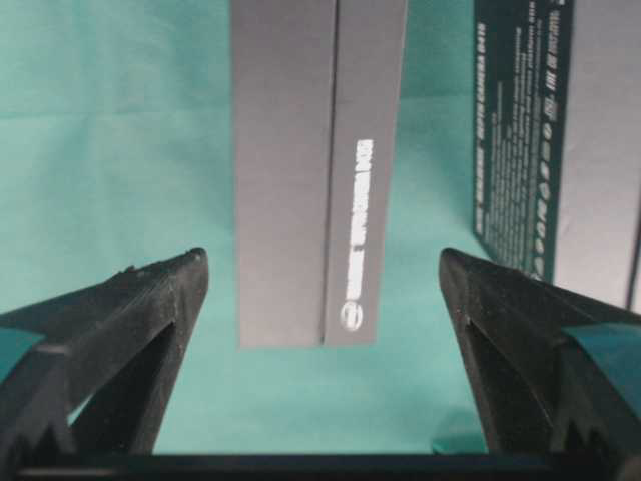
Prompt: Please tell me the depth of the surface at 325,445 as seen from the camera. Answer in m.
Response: The surface at 325,445 lies at roughly 0.388 meters from the camera.

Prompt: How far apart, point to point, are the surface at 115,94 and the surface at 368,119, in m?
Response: The distance separating the surface at 115,94 and the surface at 368,119 is roughly 0.127 meters.

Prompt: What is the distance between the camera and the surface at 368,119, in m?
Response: The depth at the surface at 368,119 is 0.202 meters.

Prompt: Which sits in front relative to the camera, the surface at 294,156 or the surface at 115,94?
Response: Of the surface at 294,156 and the surface at 115,94, the one in front from the camera's view is the surface at 294,156.

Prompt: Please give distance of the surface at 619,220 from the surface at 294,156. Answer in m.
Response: The segment joining the surface at 619,220 and the surface at 294,156 has a length of 0.129 meters.

